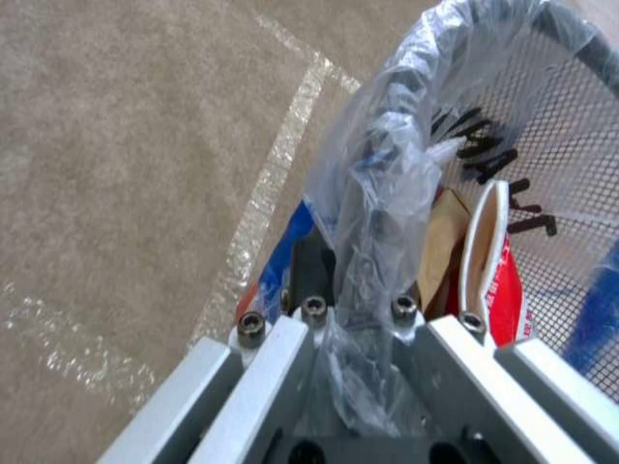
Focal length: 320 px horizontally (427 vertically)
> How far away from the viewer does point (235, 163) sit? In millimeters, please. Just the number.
533
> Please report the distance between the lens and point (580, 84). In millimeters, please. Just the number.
139
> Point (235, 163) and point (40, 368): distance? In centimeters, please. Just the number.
32.5
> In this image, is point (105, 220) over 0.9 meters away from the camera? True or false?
false
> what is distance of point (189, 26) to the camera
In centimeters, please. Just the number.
62.3
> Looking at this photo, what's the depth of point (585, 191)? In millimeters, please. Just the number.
165
